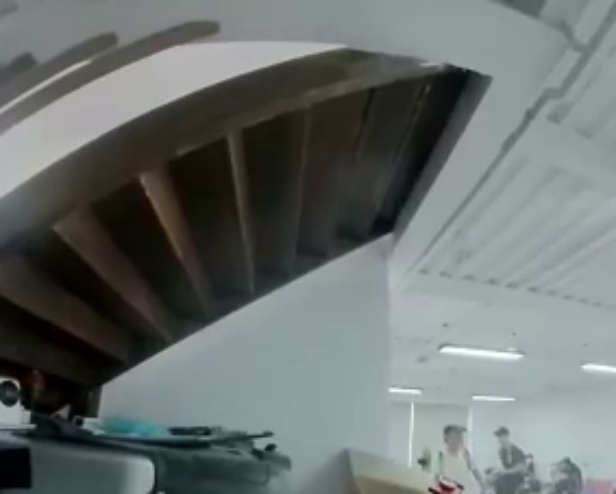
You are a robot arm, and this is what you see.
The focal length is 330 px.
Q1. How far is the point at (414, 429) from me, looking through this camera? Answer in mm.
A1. Around 5357 millimeters.

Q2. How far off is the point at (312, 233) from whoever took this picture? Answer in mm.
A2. About 1914 millimeters from the camera.

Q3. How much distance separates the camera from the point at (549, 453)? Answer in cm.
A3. 435 centimeters.

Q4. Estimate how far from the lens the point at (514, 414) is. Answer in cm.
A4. I'd estimate 478 centimeters.

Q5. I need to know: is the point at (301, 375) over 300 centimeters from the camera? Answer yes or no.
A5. no

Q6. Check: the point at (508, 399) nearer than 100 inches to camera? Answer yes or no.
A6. no

